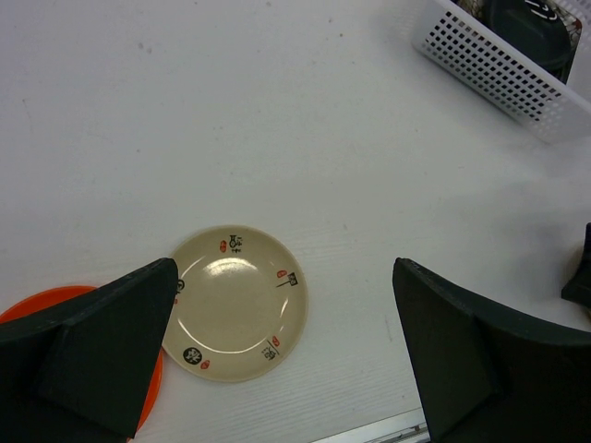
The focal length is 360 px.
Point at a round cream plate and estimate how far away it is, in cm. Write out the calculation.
Position in the image: (235, 300)
Edges: (229, 381), (245, 227)
Span in the image = sqrt((245 - 229)**2 + (381 - 227)**2) = 155 px
Real span ~ 15.1 cm
Depth = focal length * real span / span in the image = 360 * 15.1 / 155 = 35.1 cm
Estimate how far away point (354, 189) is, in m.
0.439
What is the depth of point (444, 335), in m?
0.098
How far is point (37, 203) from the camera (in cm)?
34.4
